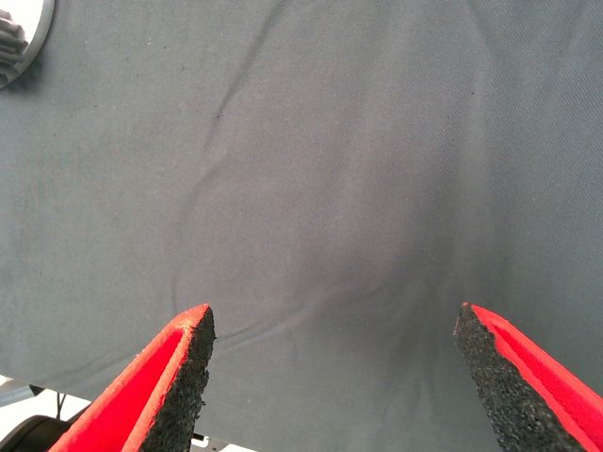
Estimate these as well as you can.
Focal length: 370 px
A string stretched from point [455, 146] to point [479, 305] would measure 9.2 centimeters.
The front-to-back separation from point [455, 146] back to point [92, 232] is 2.9 centimeters.
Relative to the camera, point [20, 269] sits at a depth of 23.1 centimeters.
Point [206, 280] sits 22.2 centimeters from the camera.
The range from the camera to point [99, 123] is 20.3 centimeters.
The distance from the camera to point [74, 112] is 20.3 centimeters.
